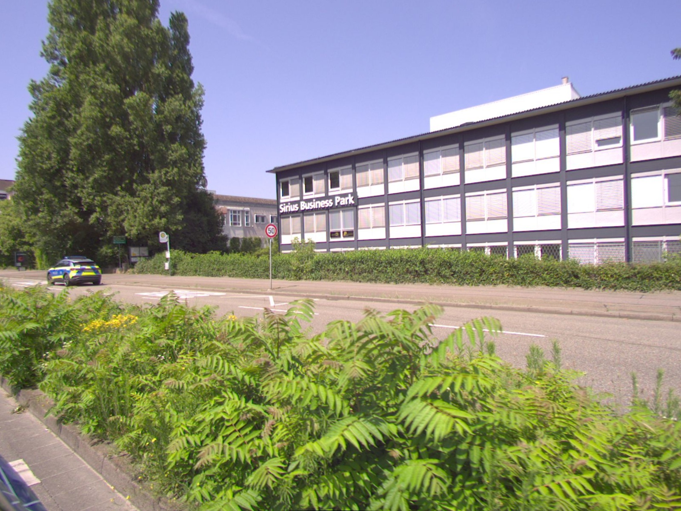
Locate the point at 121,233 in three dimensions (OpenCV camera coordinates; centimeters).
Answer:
(-2018, -194, 3885)

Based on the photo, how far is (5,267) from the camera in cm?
6409

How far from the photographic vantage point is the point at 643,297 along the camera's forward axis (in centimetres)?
1220

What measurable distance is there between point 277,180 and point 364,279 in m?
25.2

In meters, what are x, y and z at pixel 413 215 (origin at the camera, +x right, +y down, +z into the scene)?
(5.65, -3.04, 33.25)

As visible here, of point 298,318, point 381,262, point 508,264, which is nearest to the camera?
point 298,318

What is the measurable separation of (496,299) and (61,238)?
123ft

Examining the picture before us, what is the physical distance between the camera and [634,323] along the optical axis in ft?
29.8

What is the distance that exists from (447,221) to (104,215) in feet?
90.1

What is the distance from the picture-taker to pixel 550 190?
2692 centimetres

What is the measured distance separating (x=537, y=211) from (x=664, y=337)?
21.6 meters

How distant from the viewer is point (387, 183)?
3458 cm

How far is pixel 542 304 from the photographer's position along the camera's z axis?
38.7ft

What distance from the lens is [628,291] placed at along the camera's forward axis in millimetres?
13521

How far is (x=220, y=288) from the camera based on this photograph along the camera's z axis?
68.1 ft

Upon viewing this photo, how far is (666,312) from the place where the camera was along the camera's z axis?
390 inches

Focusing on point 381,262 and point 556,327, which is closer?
point 556,327

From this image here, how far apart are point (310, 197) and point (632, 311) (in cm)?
3216

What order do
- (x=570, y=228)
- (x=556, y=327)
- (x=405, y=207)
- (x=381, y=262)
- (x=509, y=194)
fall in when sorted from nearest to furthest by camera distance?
(x=556, y=327) → (x=381, y=262) → (x=570, y=228) → (x=509, y=194) → (x=405, y=207)

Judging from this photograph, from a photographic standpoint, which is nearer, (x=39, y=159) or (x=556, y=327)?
(x=556, y=327)

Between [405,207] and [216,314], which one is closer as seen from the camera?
[216,314]

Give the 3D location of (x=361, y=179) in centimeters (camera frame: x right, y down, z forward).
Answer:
(183, -625, 3625)

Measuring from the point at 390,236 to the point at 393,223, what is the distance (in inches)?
42.4
